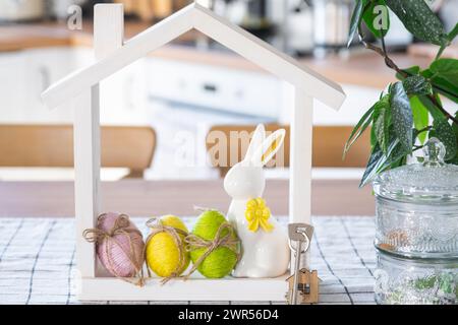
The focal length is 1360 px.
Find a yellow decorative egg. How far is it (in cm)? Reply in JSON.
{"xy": [167, 248], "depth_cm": 121.7}
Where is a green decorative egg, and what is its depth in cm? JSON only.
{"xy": [220, 254], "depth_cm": 122.0}
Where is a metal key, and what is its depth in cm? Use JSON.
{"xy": [298, 251], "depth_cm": 116.2}
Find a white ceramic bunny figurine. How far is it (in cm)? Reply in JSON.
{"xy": [259, 218], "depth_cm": 122.5}
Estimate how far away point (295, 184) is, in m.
1.219
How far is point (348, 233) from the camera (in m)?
1.504
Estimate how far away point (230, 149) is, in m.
1.246
